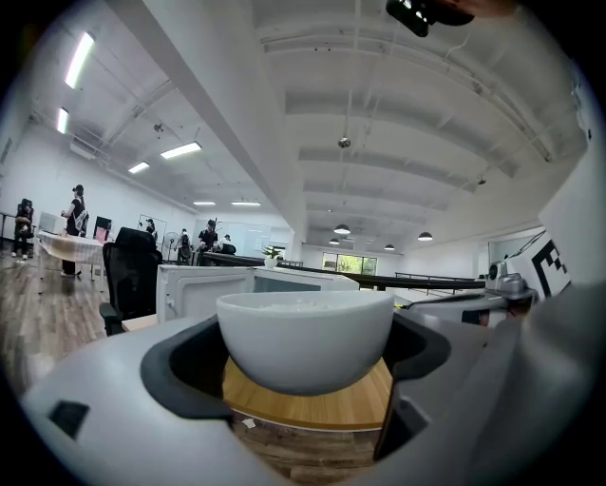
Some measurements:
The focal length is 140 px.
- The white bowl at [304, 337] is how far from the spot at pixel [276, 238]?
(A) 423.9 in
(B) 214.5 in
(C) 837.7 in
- (B)
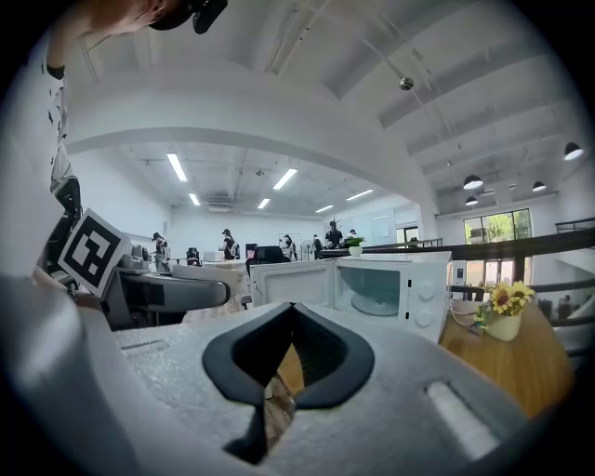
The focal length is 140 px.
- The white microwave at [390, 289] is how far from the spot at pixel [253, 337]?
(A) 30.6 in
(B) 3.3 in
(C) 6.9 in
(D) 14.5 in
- (A)
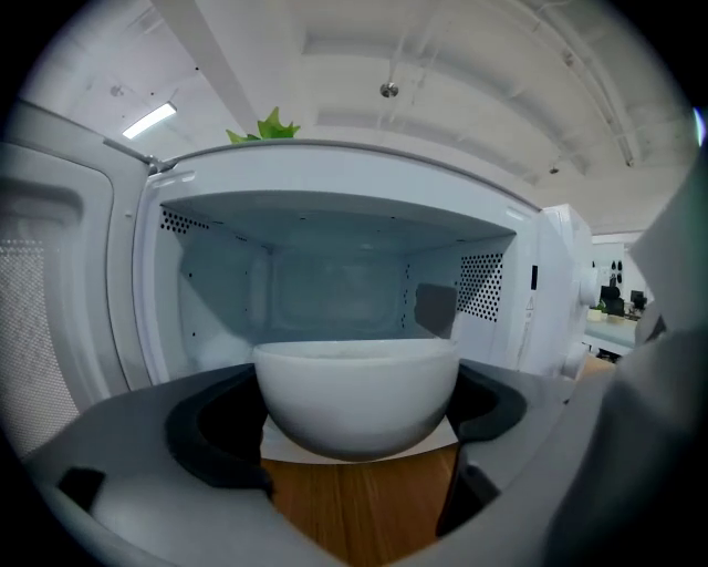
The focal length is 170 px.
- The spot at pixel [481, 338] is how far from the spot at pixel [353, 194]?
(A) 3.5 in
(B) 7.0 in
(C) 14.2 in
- (B)
